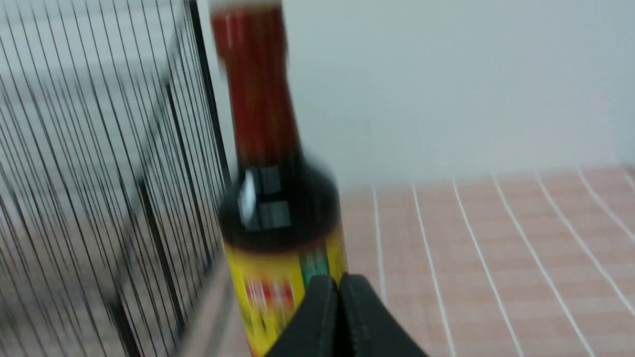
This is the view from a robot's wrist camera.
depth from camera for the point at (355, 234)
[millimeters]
505 millimeters

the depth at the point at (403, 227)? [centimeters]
50.8 centimeters

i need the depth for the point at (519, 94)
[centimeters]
57.7 centimeters

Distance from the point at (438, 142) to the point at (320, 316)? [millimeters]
547 millimeters

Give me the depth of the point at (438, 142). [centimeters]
61.0 centimeters

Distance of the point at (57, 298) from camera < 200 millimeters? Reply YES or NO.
NO

